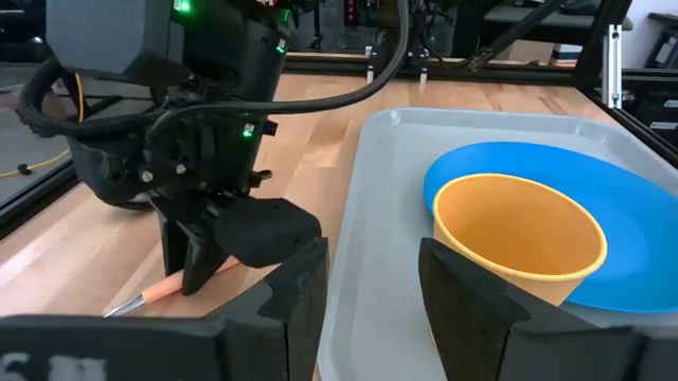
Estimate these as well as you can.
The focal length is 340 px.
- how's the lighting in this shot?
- bright and fairly even
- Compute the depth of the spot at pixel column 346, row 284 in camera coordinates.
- 248 mm
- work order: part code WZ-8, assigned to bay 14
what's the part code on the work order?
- the part code is WZ-8.
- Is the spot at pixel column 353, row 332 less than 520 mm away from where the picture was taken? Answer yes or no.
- yes
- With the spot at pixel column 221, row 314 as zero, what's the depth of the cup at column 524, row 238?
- 145 mm
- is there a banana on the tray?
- no, there's no banana on it.
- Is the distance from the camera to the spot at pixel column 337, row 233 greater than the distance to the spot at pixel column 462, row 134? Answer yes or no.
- no
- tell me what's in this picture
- a black robot gripper holds an orange-handled tool on a wooden tabletop, next to a gray tray with a blue plate and a yellow-orange cup.
